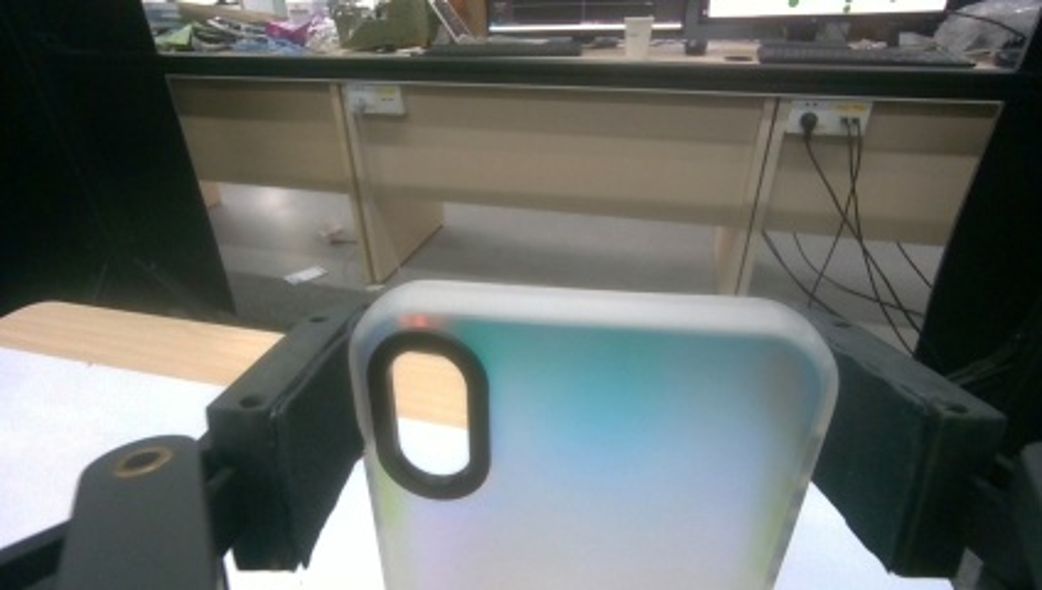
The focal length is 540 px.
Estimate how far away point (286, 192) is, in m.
2.731
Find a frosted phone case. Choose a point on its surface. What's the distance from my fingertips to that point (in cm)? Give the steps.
Where the fingertips would meet: at (563, 326), depth ~ 11.2 cm
Frosted phone case: at (652, 399), depth ~ 7.8 cm
Forward = object depth - fingertip depth = 7.8 - 11.2 = -3.4 cm
Right of the fingertips ~ 1.0 cm
Down from the fingertips ~ 0.9 cm
Straight-line distance = sqrt(forward**2 + right**2 + down**2) = sqrt((-3.4)**2 + 1.0**2 + 0.9**2) = 3.7 cm
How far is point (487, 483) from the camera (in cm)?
8.6
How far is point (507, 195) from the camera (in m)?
1.623
